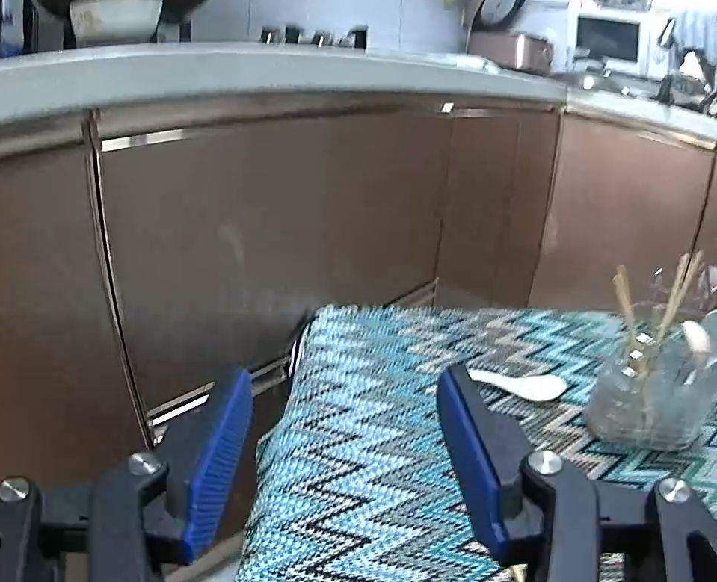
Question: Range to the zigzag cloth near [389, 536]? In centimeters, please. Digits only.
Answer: 32.8

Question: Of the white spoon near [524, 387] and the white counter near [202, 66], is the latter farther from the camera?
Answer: No

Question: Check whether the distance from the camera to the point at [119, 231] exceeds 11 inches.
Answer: Yes

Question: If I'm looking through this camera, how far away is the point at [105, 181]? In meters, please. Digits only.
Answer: 0.341

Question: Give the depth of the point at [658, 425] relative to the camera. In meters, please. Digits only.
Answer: 0.377

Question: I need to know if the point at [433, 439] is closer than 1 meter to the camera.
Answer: Yes

